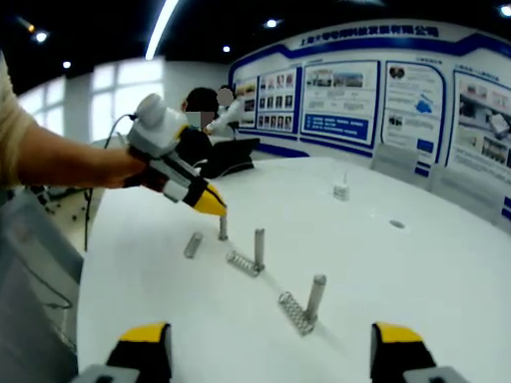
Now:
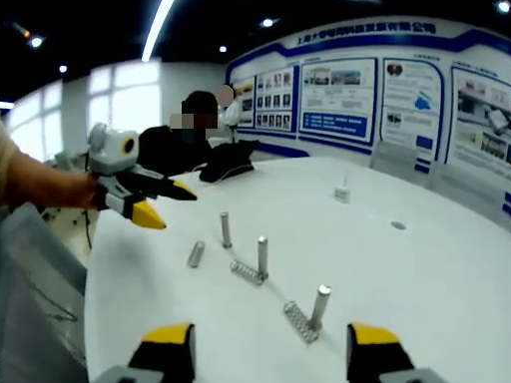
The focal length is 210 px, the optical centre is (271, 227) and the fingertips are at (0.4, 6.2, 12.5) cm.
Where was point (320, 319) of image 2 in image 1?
[316, 310]
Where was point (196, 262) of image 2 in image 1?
[192, 253]
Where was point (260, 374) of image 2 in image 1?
[253, 365]
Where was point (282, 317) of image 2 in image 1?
[277, 308]
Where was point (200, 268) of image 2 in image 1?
[196, 259]
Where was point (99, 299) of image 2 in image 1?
[93, 288]
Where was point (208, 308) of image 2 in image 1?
[202, 298]
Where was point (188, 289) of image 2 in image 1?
[183, 279]
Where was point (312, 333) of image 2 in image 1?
[307, 324]
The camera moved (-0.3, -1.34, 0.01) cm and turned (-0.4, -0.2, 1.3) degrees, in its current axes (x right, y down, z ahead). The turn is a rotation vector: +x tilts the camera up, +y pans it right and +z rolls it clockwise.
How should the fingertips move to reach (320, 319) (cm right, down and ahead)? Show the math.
Match in image 1: (316, 310)
Lens distortion: too large to triangulate
Estimated depth ≈ 19.3 cm
Right of the camera ≈ 4.9 cm
Down from the camera ≈ 9.3 cm
Offset = (right, down, depth) - fingertips = (4.9, 9.3, 19.3) - (0.4, 6.2, 12.5) = (4.5, 3.1, 6.8) cm
Would the fingertips close on that exact spot? no
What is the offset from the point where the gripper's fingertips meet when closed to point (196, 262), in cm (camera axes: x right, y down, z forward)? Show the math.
Match in image 1: (192, 253)
Lens distortion: small
With the camera's turn undone = (192, 253) rotated by (0.4, 0.2, -1.3) degrees = (193, 253)
Parallax in y = 253 - 262 = -9 px, too small to triangulate
Estimated depth ≈ 28.5 cm
Right of the camera ≈ -10.8 cm
Down from the camera ≈ 5.0 cm
Offset = (right, down, depth) - fingertips = (-10.8, 5.0, 28.5) - (0.4, 6.2, 12.5) = (-11.2, -1.2, 16.0) cm
Would the fingertips close on that exact spot? no
